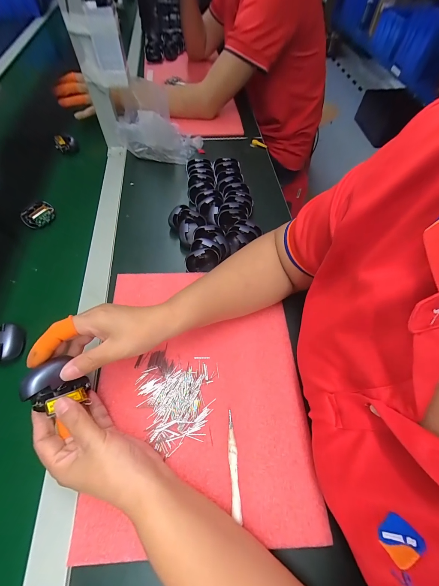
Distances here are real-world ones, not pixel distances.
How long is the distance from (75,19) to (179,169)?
0.28m

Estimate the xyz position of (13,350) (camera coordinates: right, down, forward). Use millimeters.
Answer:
(-286, 80, 341)

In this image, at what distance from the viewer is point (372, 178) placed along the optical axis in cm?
20.8

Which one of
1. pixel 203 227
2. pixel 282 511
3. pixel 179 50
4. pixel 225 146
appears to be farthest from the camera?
pixel 179 50

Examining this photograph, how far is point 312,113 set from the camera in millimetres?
819

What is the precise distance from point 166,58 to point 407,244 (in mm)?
1130

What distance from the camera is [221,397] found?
1.033ft

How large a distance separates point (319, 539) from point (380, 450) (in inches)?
5.88

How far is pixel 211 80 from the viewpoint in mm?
726

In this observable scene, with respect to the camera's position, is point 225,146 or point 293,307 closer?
point 293,307

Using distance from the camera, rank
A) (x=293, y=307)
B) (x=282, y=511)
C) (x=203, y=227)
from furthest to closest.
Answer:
(x=293, y=307) → (x=203, y=227) → (x=282, y=511)

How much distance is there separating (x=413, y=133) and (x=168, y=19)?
4.209ft

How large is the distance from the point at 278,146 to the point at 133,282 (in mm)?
743

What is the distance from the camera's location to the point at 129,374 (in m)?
0.33

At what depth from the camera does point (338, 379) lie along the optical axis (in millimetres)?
228

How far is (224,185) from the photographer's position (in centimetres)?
52.5

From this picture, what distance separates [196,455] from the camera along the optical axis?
0.922 ft

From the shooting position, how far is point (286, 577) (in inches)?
8.38

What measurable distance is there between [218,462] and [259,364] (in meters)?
0.13

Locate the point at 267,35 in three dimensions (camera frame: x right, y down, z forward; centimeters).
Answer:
(10.9, -59.1, 60.4)

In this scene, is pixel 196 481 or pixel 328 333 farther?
pixel 196 481

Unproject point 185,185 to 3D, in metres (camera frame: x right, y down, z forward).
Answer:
(-0.076, -0.235, 0.561)
